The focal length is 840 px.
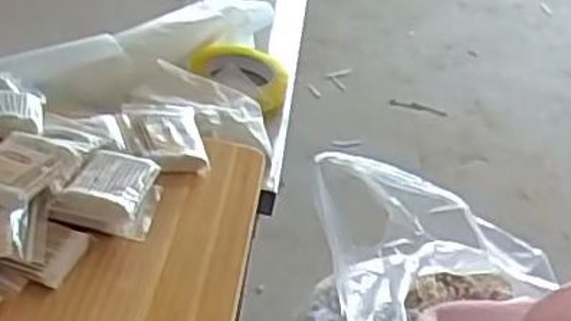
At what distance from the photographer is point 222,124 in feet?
2.651

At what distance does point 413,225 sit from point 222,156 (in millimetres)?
488

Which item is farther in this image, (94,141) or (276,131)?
(276,131)

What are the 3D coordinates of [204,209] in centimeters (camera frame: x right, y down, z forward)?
(-6.5, 3.9, 67.4)

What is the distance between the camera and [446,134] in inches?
67.43

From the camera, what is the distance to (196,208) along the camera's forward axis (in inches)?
26.47

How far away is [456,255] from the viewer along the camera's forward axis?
1031 mm

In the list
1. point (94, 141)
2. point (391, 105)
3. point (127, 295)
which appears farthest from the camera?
point (391, 105)

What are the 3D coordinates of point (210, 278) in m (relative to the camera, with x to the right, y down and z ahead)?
(-0.055, 0.088, 0.622)

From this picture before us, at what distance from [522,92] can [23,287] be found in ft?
4.902

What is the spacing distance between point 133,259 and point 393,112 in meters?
1.210

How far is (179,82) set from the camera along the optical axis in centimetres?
87.5

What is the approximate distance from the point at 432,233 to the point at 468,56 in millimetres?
892

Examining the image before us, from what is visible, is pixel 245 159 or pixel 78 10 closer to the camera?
pixel 245 159

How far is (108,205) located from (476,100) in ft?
4.349

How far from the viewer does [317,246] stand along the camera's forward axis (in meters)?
1.399

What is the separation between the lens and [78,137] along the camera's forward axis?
2.174 ft

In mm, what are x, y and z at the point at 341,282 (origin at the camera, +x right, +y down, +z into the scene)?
(71, 156, 1081)

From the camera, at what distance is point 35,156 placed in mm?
614

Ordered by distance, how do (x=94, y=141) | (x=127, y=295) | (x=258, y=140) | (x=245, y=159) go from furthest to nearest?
(x=258, y=140) > (x=245, y=159) > (x=94, y=141) > (x=127, y=295)

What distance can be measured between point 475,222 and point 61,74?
0.601m

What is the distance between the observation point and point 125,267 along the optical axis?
23.77 inches

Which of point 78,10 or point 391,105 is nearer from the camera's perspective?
point 78,10
